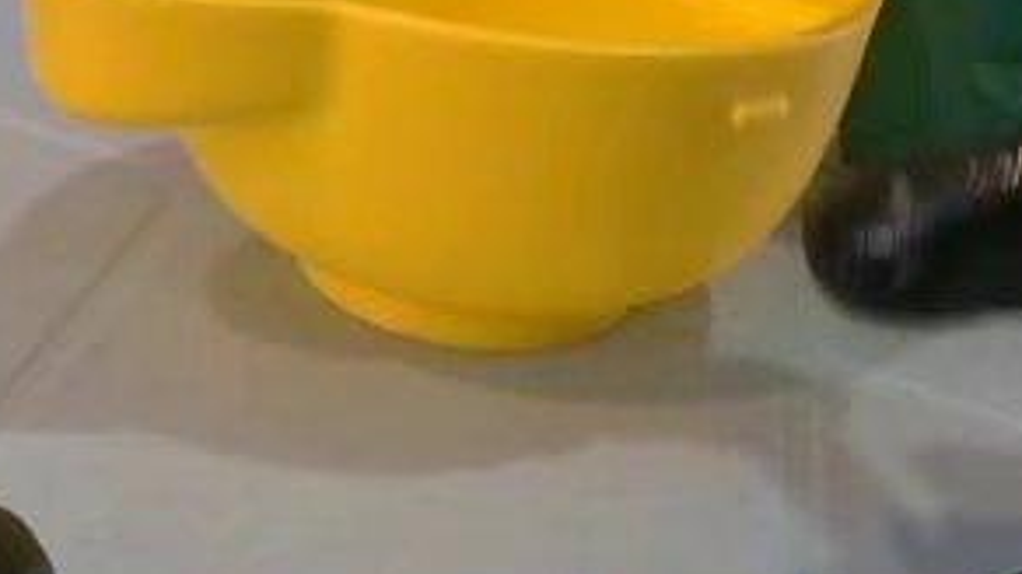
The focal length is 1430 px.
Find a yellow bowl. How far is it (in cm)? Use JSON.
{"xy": [516, 82], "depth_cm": 17.1}
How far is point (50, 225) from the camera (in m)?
0.24
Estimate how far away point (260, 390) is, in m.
0.21
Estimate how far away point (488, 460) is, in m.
0.20
